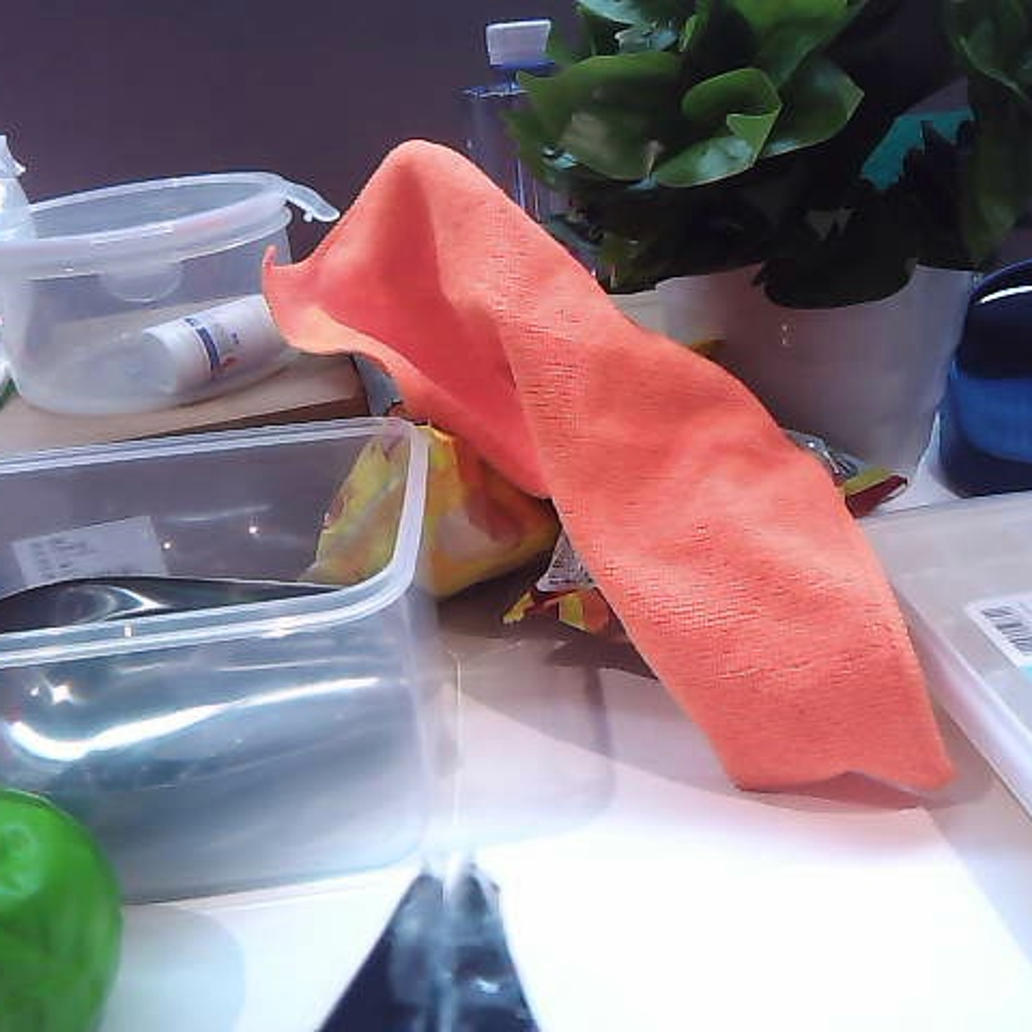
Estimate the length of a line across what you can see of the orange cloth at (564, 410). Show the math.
True span ≈ 30.7 cm
Edge pixels: (355, 202), (940, 784)
Apparent span = √((940 - 355)² + (784 - 202)²) = 825 px
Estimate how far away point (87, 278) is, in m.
0.420
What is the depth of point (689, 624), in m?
0.312
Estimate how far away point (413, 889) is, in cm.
30.2
